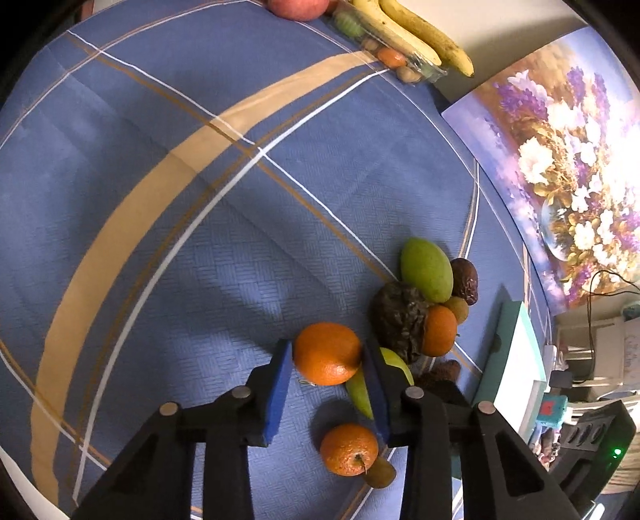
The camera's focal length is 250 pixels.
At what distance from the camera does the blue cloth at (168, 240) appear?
10.8 centimeters
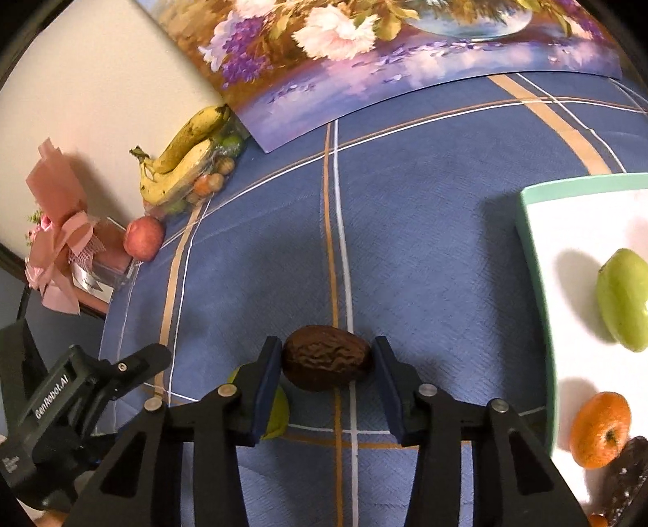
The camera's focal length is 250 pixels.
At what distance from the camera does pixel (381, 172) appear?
18.1 centimeters
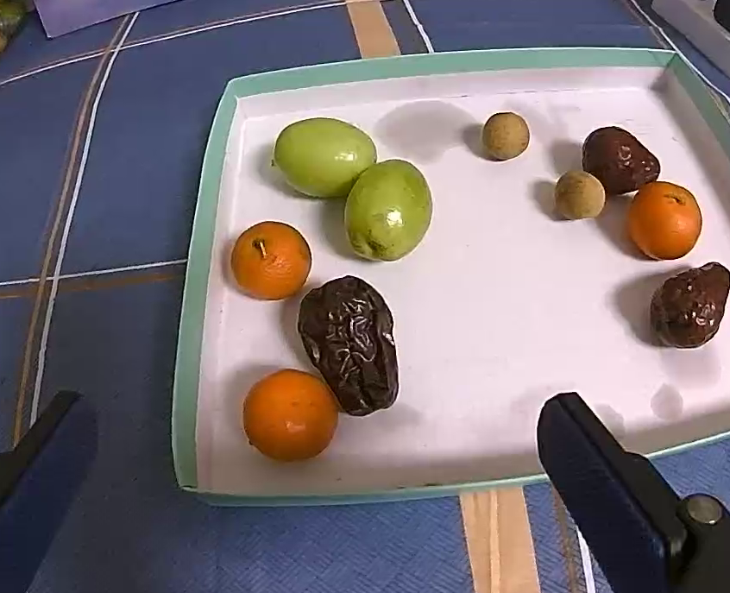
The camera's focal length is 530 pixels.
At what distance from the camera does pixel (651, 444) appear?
19.6 centimeters
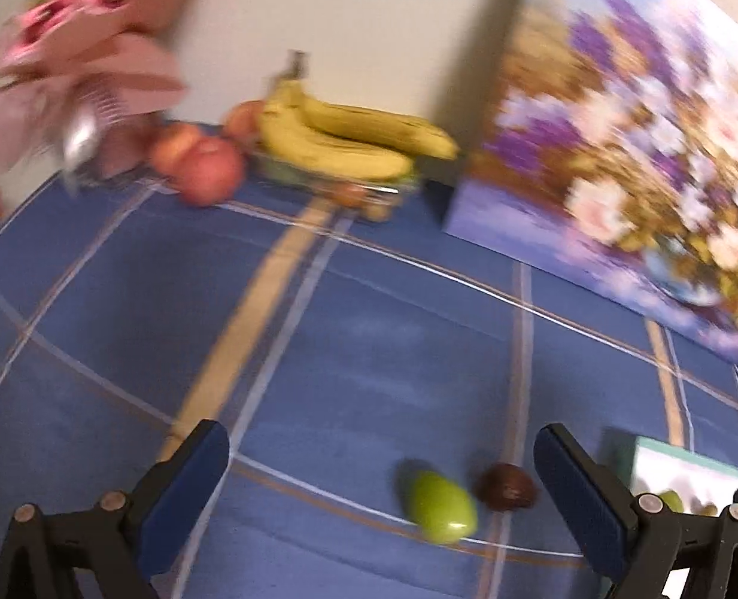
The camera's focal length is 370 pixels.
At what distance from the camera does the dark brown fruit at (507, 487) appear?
20.9 centimeters
